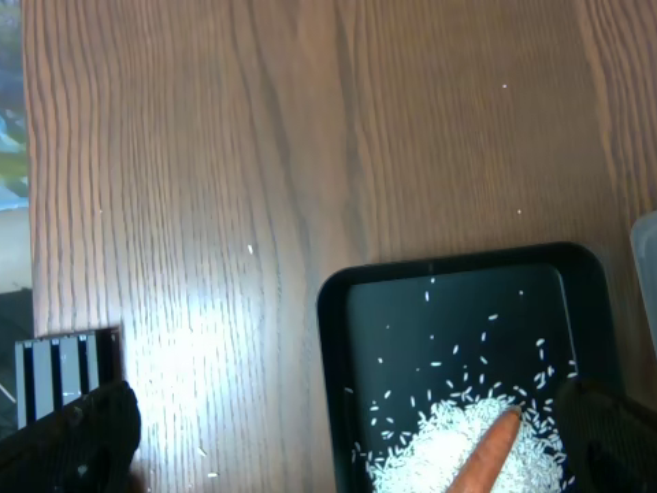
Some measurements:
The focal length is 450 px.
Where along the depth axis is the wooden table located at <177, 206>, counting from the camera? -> About 0.344 m
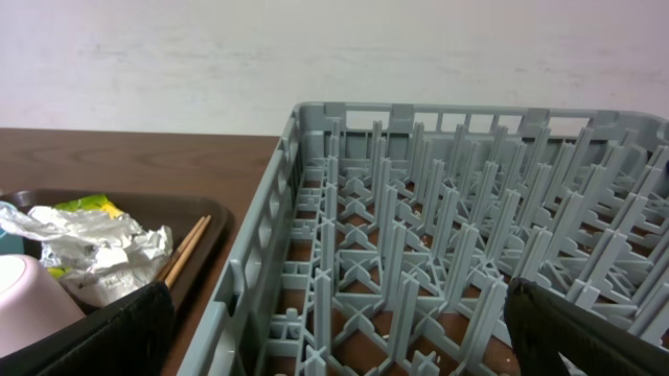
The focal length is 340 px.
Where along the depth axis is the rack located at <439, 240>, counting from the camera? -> About 0.321 m
